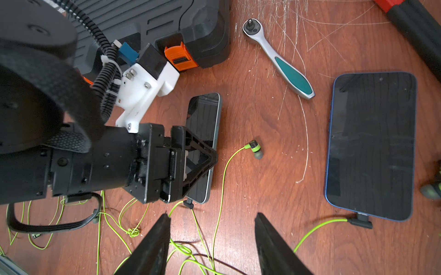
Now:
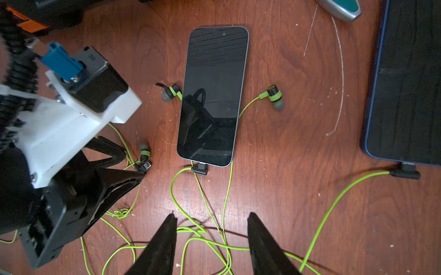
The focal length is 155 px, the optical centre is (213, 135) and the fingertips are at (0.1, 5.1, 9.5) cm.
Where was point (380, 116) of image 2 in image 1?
[337, 171]
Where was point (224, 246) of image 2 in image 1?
[212, 271]
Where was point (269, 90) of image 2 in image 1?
[250, 143]
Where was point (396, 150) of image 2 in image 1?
[350, 201]
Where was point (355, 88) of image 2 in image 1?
[317, 147]
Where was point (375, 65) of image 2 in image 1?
[329, 131]
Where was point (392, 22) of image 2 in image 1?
[337, 103]
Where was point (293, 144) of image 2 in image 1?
[270, 187]
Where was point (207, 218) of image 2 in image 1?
[200, 245]
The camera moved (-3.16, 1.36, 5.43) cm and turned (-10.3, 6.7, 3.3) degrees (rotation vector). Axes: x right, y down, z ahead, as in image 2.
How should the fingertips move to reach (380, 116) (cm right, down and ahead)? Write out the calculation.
Match in image 1: (337, 171)
Lens distortion: small
Without the rotation = (337, 171) rotated by (10.3, -6.7, -3.3) degrees = (309, 135)
Disparity in x = 309 - 380 = -71 px
Pixels from centre = 309 - 213 = 96 px
Depth = (focal length · move right - pixels from centre · move ahead) / disparity = (155 · (-3.16) - 96 · 5.43) / (-71) = (-489.8 - 521.28) / (-71) = -1011.08 / (-71) = 14.2 cm
Right of the camera ≈ 15.4 cm
Down from the camera ≈ -1.6 cm
Offset = (right, down, depth) - fingertips = (15.4, -1.6, 14.2) - (0.1, 5.1, 9.5) = (15.3, -6.7, 4.7) cm
If I closed now, would that point be between the fingertips? no
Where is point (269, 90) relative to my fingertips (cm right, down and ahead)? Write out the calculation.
Match in image 1: (250, 143)
Lens distortion: small
Without the rotation = (250, 143) rotated by (10.3, -6.7, -3.3) degrees = (231, 114)
Disparity in x = 231 - 269 = -38 px
Pixels from centre = 231 - 213 = 18 px
Depth = (focal length · move right - pixels from centre · move ahead) / disparity = (155 · (-3.16) - 18 · 5.43) / (-38) = (-489.8 - 97.74) / (-38) = -587.54 / (-38) = 15.5 cm
Right of the camera ≈ 5.6 cm
Down from the camera ≈ -4.2 cm
Offset = (right, down, depth) - fingertips = (5.6, -4.2, 15.5) - (0.1, 5.1, 9.5) = (5.5, -9.3, 6.0) cm
If I closed now, would that point be between the fingertips? no
